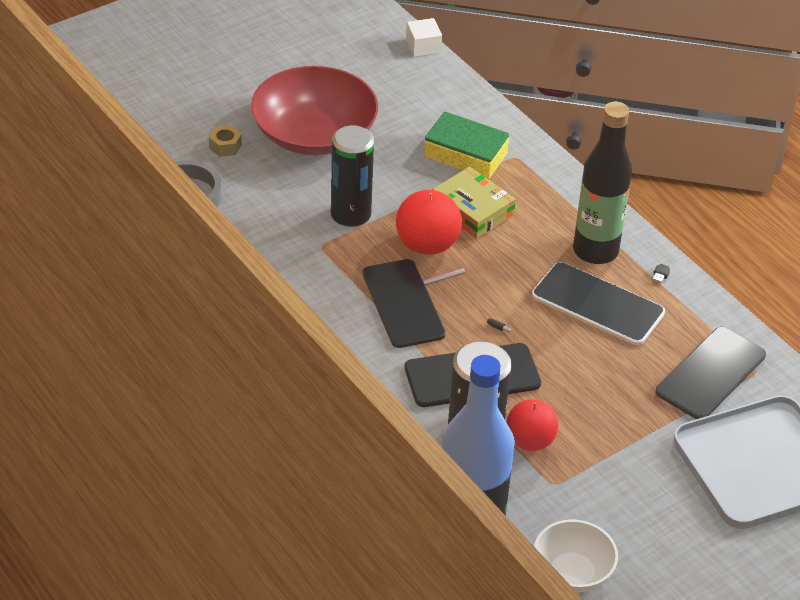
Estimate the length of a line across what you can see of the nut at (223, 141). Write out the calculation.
Actual span ≈ 4.3 cm
Edge pixels: (209, 141), (241, 141)
Span in pixels = 241 − 209 = 32 px
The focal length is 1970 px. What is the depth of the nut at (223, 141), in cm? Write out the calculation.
Depth = focal length × actual span ÷ span in pixels = 1970 × 4.3 ÷ 32 = 264.7 cm
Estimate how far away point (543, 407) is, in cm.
226.9
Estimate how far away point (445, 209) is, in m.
2.477
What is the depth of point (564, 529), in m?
2.181
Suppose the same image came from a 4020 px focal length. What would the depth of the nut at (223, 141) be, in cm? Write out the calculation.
Depth = focal length × actual span ÷ span in pixels = 4020 × 4.3 ÷ 32 = 540.2 cm
